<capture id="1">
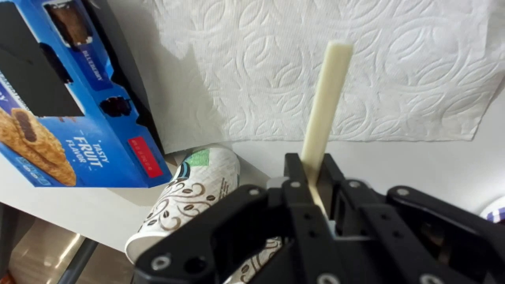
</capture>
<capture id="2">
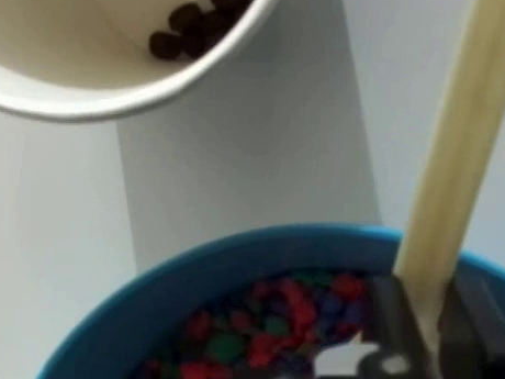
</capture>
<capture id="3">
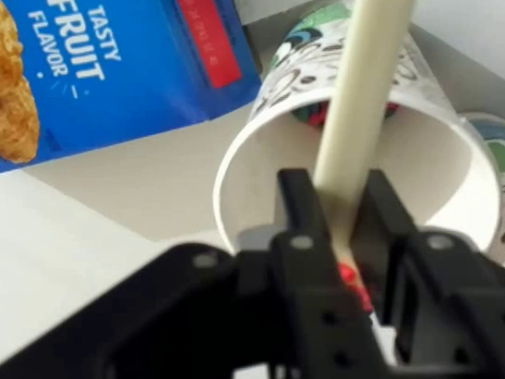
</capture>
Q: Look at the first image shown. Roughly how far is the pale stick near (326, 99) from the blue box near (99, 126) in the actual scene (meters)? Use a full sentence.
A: The actual distance between the pale stick near (326, 99) and the blue box near (99, 126) is close to 0.196 m.
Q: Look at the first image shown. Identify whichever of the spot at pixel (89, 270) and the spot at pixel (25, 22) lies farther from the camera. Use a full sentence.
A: For the spot at pixel (89, 270) versus the spot at pixel (25, 22), the deeper object is the spot at pixel (89, 270).
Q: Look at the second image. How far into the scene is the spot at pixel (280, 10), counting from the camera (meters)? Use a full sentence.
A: The camera is separated from the spot at pixel (280, 10) by 0.253 m.
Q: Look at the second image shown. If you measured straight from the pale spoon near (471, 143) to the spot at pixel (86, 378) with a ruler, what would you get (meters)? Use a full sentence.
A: The 3D distance between the pale spoon near (471, 143) and the spot at pixel (86, 378) comes to 0.125 m.
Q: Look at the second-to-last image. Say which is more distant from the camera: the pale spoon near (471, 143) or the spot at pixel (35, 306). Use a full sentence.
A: In terms of distance to the camera, between the pale spoon near (471, 143) and the spot at pixel (35, 306) the larger belongs to the spot at pixel (35, 306).
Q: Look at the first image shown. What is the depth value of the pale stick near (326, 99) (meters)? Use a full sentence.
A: The pale stick near (326, 99) is at a depth of 0.136 m.
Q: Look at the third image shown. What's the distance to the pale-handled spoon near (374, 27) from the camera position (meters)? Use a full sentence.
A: The z-distance from the camera to the pale-handled spoon near (374, 27) is 0.135 m.
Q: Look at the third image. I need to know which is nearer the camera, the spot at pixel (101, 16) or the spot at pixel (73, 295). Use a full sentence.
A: For the spot at pixel (101, 16) versus the spot at pixel (73, 295), closer to the camera is the spot at pixel (101, 16).
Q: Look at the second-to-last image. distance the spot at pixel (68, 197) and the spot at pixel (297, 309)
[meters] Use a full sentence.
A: Measured in 3D, the distance from the spot at pixel (68, 197) to the spot at pixel (297, 309) is 0.091 m.
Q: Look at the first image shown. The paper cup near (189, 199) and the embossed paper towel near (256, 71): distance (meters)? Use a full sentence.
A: As the crow flies, the paper cup near (189, 199) to the embossed paper towel near (256, 71) is 0.117 m.
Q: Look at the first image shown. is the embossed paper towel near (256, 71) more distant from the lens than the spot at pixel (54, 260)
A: No.
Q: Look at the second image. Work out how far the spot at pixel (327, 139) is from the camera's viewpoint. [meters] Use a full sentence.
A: The z-distance from the camera to the spot at pixel (327, 139) is 0.253 m.
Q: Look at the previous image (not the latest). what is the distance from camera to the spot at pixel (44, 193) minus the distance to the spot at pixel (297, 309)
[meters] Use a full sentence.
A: Along the viewing axis, the spot at pixel (44, 193) lies beyond the spot at pixel (297, 309) by 0.046 m.
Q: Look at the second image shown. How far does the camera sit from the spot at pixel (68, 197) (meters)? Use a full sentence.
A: Looking through the camera, the spot at pixel (68, 197) is about 0.265 m away.
